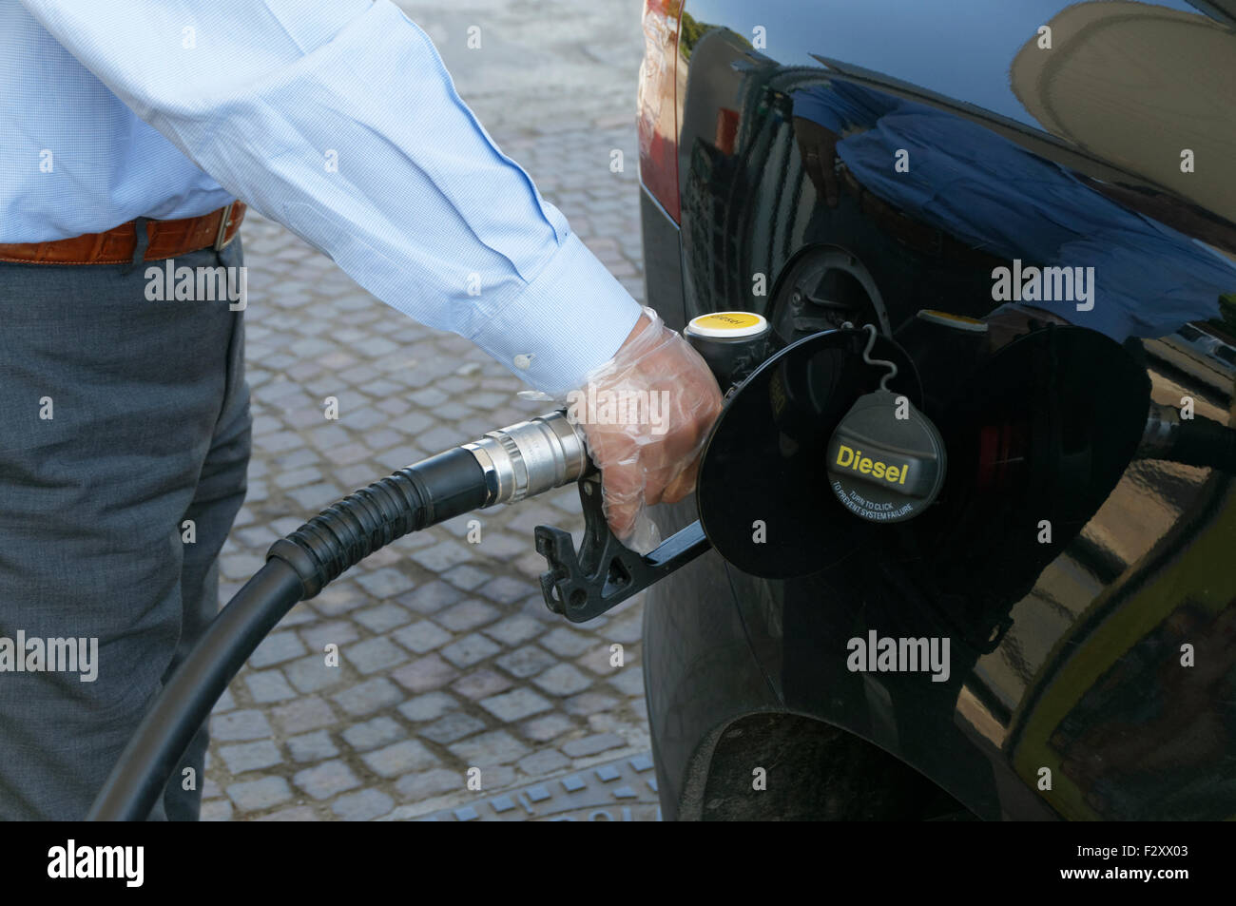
Need the farther of the stone paving block at 489,749 and the transparent plastic glove at 646,424 from the camera. Answer: the stone paving block
Give me the range from the camera to the shirt cuff at 561,321. Answer: 1.40 m
is point 575,687 more distant from the lens than point 153,66
Yes or no? Answer: yes
How far off is the yellow and white cap at 728,325 from whoever took this picture? Answer: 1.42 m
Which has the larger distance to the camera, point 896,216 or point 28,645? Answer: point 28,645
Distance between the shirt cuff at 561,321 and the stone paving block at 489,749 please Answer: 1.24 m
